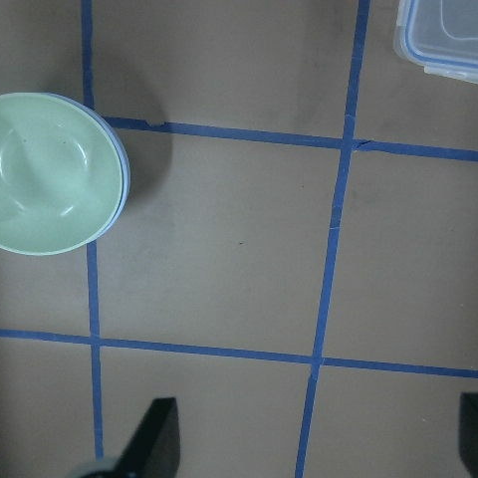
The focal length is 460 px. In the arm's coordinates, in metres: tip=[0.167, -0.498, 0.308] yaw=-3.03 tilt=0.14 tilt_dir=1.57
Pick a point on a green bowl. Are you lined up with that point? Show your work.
Green bowl: pixel (42, 171)
Going straight down, the gripper lands at: (298, 219)
Offset right in the picture: about -0.240 m
Offset up in the picture: about 0.054 m
Picture right, in the arm's axes = (cos(yaw), sin(yaw)) = (cos(-3.03), sin(-3.03)) = (-0.994, -0.111)
Picture up, in the arm's axes = (-sin(yaw), cos(yaw)) = (0.111, -0.994)
Move = offset right * picture right + offset up * picture up = -0.240 * (-0.994, -0.111) + 0.054 * (0.111, -0.994) = (0.245, -0.027) m
Goal = tip + move = (0.167, -0.498) + (0.245, -0.027) = (0.412, -0.525) m
Distance to move = sqrt(0.245^2 + (-0.027)^2) = 0.246 m
Lined up (within 0.02 m)? 0.246 >= 0.02, so no
